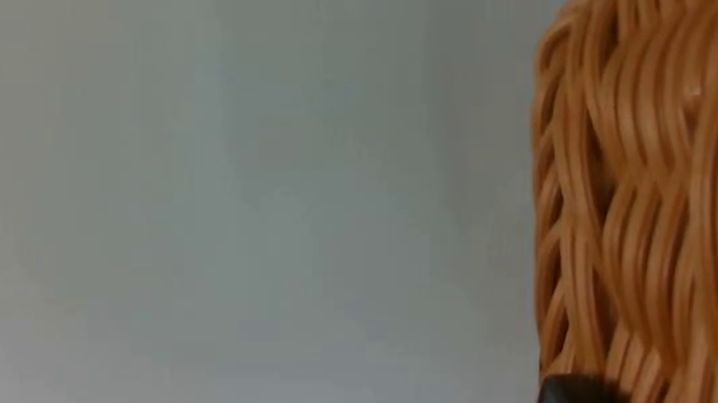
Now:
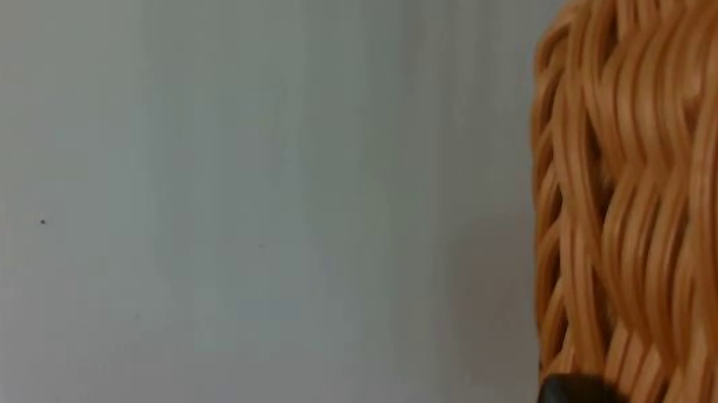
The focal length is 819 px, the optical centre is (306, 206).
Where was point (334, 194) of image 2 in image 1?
[303, 397]
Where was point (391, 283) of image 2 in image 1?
out of view
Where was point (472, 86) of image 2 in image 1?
[417, 285]
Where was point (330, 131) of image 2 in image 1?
[295, 346]
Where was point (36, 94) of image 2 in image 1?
[50, 367]
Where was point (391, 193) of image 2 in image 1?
[354, 386]
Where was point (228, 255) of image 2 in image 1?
out of view
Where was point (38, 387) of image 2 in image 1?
out of view
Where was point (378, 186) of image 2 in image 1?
[341, 383]
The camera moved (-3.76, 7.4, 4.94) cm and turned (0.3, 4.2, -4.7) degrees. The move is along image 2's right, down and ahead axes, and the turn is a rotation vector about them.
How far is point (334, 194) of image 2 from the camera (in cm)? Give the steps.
Match in image 1: (303, 397)
Lens distortion: small
Without the rotation = (303, 397) rotated by (-0.3, -4.2, 4.7) degrees = (227, 399)
Parallax in y = 399 - 194 = 205 px
Pixels from centre = 399 - 206 = 193 px
Depth = (focal length * move down - pixels from centre * move ahead) / parallax = (819 * 7.4 - 193 * 4.94) / 205 = (6060.6 - 953.42) / 205 = 5107.18 / 205 = 24.9 cm
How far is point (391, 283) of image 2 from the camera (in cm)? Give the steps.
Match in image 1: out of view, so can't triangulate
Estimated depth: about 26.3 cm
